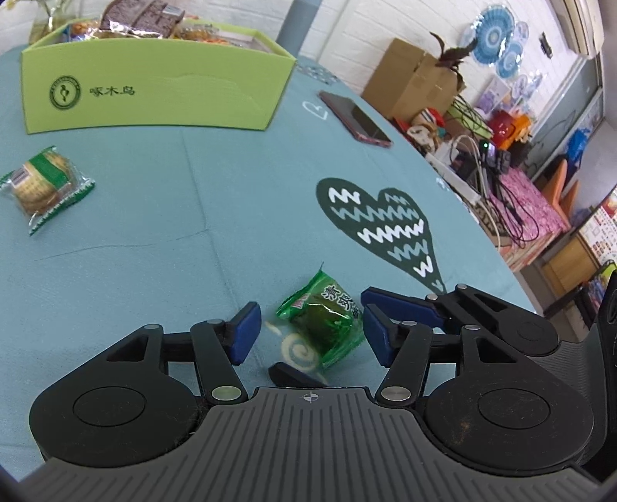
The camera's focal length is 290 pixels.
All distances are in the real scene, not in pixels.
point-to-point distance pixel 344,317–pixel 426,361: 76 millimeters.
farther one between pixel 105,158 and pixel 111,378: Pixel 105,158.
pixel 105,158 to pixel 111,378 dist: 209 millimeters.
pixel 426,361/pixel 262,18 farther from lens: Pixel 262,18.
